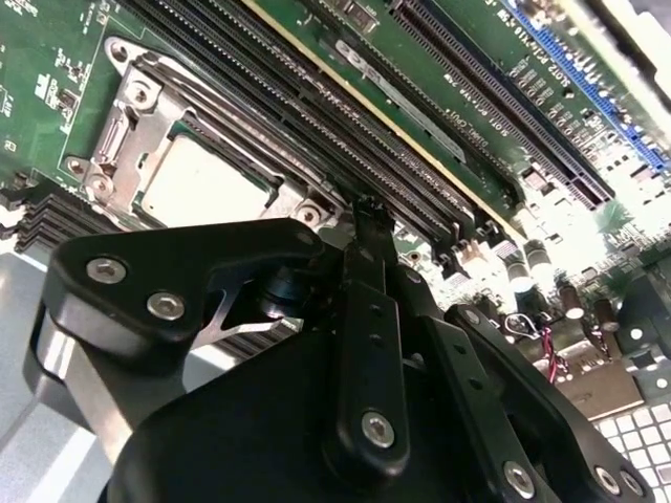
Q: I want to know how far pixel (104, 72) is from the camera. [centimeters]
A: It's roughly 13.8 cm from the lens.
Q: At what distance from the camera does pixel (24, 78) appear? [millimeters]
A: About 144 mm from the camera.
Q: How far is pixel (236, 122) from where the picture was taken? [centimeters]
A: Somewhere near 13.8 cm.
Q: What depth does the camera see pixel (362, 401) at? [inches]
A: Looks like 2.6 in.
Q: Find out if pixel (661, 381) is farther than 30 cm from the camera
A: no
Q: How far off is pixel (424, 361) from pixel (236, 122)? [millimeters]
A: Best guess: 97 mm.
